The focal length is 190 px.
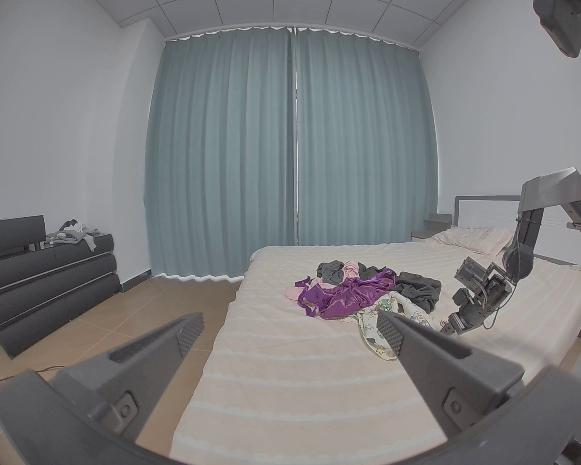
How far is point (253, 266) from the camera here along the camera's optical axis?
1080 mm

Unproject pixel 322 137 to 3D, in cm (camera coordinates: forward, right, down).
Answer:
(169.5, 31.9, -92.1)

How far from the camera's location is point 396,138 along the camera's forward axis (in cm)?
173.5

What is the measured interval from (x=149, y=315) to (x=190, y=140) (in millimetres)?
1620

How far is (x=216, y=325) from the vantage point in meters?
1.141

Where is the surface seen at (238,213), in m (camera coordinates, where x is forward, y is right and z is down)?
(1.768, -0.506, -0.181)

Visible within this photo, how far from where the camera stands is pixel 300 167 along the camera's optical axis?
1.727m

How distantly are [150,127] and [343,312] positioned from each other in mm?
2391

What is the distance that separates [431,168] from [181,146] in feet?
9.121

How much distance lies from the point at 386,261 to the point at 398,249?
36.3cm

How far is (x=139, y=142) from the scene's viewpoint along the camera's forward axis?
1479 mm

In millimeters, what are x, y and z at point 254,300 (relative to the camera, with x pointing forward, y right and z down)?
(664, -132, 250)

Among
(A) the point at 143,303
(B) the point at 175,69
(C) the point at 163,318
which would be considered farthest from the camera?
(B) the point at 175,69

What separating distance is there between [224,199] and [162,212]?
0.702 m

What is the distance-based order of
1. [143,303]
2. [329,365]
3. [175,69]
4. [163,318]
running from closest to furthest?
[329,365]
[163,318]
[143,303]
[175,69]

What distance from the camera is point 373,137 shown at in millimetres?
1721

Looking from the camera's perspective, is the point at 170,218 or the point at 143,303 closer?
the point at 143,303

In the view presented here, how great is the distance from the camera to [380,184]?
1798 mm

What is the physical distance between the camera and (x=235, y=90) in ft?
5.151

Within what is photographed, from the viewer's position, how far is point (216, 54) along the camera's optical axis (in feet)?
4.867

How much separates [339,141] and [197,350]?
6.675 feet

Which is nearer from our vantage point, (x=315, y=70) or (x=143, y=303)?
(x=143, y=303)
